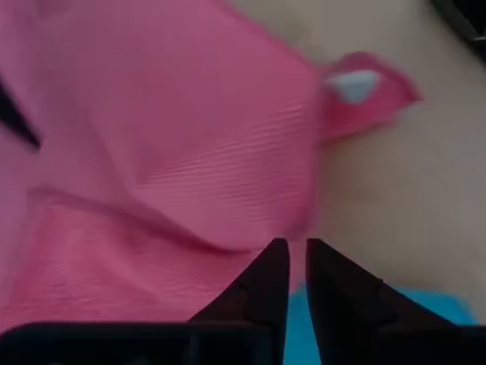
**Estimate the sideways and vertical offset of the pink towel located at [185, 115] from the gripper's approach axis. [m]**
0.055 meters left / 0.034 meters up

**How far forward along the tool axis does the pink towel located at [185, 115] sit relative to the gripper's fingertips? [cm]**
8.9 centimeters

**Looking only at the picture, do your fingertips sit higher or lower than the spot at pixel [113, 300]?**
higher

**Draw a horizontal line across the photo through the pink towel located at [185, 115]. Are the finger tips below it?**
yes

